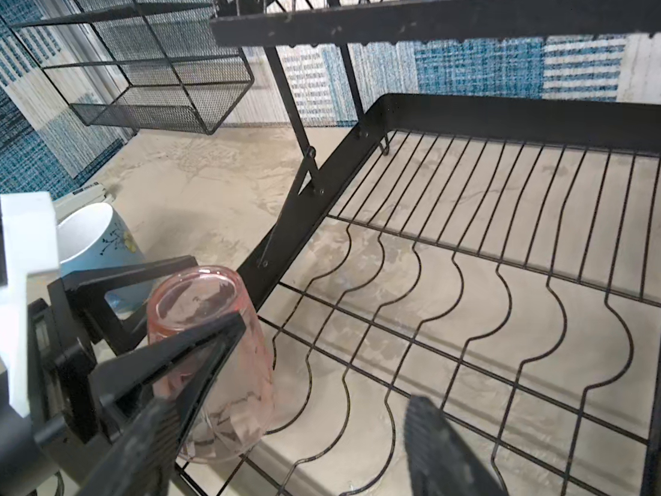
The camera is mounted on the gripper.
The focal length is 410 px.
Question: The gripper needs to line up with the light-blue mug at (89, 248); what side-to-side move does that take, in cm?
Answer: 20.4 to the left

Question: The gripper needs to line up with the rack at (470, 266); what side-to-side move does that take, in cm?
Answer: 15.8 to the right

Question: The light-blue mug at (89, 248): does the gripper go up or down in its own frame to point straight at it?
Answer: down

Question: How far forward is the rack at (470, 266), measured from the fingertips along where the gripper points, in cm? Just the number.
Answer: 23.3

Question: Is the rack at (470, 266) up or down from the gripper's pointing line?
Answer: down

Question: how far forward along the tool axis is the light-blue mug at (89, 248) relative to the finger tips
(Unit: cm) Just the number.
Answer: 27.8

